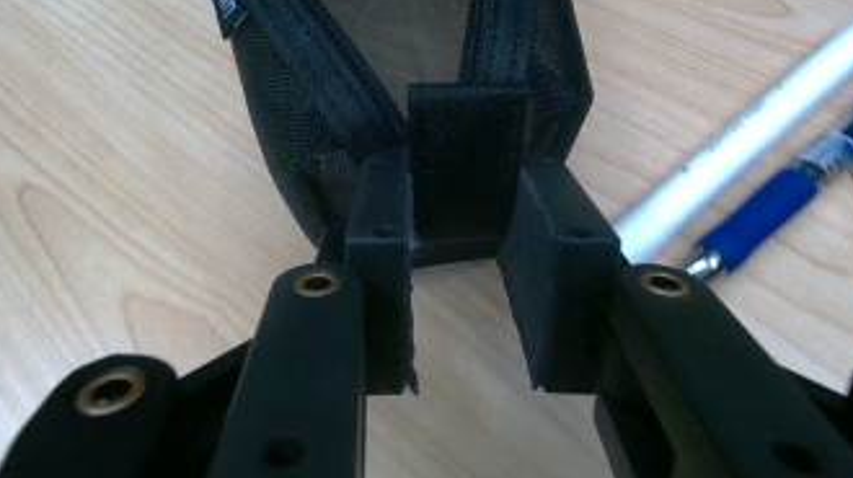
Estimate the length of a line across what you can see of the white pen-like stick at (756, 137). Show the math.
Actual size: about 1.2 cm
Edges: (739, 119), (767, 149)
Size in the image = sqrt((767 - 739)^2 + (149 - 119)^2) = 41 px
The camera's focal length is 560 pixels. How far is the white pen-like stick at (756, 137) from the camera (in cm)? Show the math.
Depth = focal length * actual size / size in the image = 560 * 1.2 / 41 = 16.4 cm
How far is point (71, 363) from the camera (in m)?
0.15
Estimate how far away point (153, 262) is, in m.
0.16
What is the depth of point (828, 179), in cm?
15.6
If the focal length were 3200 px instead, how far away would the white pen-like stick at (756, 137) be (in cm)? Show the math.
Depth = focal length * actual size / size in the image = 3200 * 1.2 / 41 = 93.7 cm
